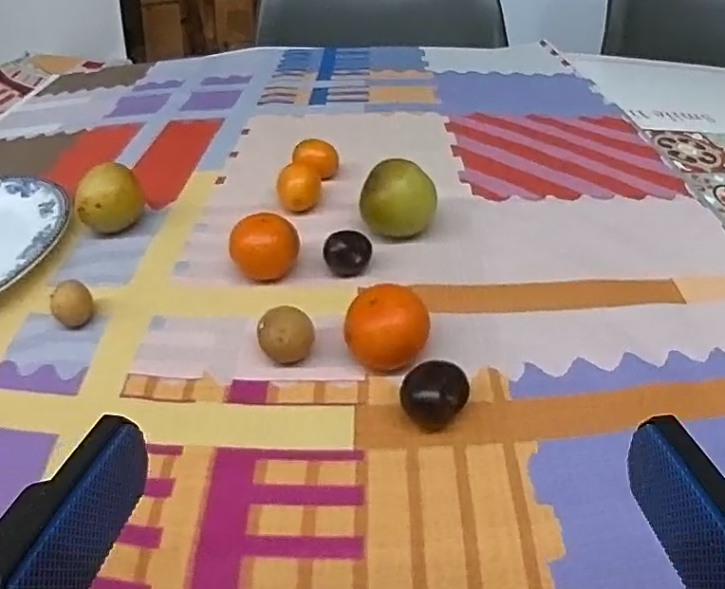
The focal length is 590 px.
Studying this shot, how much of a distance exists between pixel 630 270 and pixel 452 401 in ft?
0.551

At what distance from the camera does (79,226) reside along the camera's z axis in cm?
38.8

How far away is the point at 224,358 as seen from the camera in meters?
0.285

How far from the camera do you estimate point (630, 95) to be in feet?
1.959

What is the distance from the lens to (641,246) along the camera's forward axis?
354mm

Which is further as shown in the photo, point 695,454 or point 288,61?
point 288,61

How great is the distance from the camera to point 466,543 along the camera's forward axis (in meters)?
0.203

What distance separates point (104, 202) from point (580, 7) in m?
1.177

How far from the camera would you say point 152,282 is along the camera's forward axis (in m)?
0.335

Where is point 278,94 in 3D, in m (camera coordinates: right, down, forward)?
(-0.092, -0.214, 0.602)

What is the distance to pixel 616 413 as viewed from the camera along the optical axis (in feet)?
0.814

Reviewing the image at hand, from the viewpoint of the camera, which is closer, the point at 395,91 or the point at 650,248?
the point at 650,248

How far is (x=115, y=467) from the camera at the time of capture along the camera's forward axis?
9.6cm

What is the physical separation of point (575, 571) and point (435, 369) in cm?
10.2

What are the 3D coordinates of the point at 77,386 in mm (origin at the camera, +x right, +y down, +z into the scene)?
(-143, 48, 268)

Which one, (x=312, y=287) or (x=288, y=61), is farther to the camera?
(x=288, y=61)

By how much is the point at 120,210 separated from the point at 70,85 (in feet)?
1.523

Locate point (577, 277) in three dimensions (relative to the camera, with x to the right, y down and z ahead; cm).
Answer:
(12.7, -0.9, 33.0)

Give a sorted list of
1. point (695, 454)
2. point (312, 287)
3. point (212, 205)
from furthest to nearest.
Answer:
point (212, 205) > point (312, 287) > point (695, 454)

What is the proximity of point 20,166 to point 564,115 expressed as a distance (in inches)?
21.19

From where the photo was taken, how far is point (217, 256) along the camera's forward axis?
35.5 centimetres

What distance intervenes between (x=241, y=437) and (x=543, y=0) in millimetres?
1225

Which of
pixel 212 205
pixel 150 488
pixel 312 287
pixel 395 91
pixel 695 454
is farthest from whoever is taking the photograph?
pixel 395 91
